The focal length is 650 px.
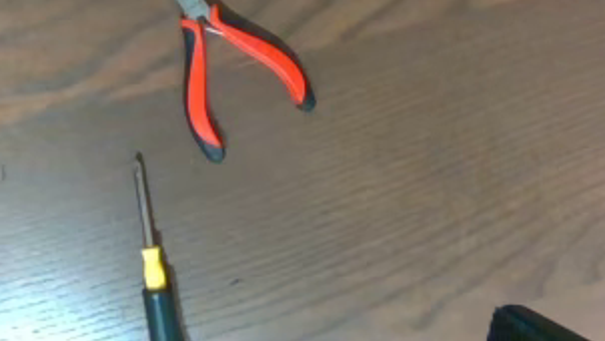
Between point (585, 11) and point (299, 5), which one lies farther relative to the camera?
point (585, 11)

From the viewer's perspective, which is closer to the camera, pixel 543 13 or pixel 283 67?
pixel 283 67

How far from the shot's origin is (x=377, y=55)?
15.50 inches

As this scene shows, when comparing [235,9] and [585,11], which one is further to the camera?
[585,11]

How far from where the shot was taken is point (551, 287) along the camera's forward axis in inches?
17.22

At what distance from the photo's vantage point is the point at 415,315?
1.373 ft

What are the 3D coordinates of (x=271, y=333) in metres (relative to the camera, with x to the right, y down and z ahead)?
(-0.020, 0.096, 0.398)

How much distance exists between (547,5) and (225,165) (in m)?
0.214

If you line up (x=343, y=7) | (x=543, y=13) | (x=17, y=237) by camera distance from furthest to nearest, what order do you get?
(x=543, y=13) → (x=343, y=7) → (x=17, y=237)

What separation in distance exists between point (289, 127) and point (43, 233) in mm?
156

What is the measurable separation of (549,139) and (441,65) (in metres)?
0.081

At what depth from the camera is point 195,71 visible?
1.189ft

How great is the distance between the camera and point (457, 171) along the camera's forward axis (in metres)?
0.414

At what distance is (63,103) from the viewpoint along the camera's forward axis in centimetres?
35.2

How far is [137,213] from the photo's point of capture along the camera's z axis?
370mm

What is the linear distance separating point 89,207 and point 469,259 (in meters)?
0.229

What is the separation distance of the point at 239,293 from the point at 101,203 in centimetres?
9.7

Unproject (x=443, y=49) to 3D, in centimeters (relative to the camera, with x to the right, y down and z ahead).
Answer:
(8.1, -7.2, 40.3)

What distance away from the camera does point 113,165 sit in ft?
1.191

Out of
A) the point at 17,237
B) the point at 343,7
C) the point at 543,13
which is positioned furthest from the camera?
the point at 543,13

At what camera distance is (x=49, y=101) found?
0.350 metres

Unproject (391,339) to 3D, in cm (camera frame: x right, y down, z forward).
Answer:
(5.0, 10.1, 41.7)

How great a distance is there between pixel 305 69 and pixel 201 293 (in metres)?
0.145
